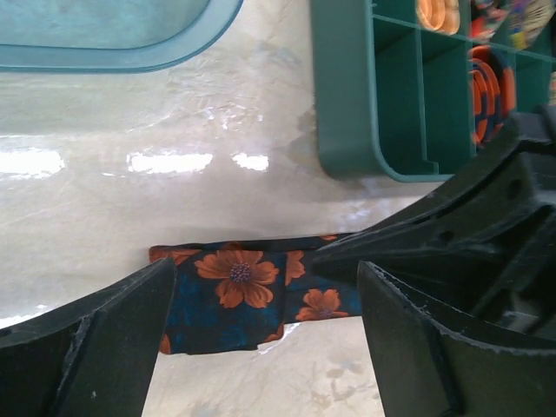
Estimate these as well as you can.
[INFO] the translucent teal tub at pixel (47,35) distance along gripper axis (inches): 6
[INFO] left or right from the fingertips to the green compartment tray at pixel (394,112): right
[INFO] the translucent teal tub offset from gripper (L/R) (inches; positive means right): -5
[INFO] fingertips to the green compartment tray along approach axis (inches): 6
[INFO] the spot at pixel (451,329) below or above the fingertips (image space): below
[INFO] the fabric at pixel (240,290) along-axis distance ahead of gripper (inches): 1
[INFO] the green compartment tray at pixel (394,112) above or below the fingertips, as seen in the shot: above
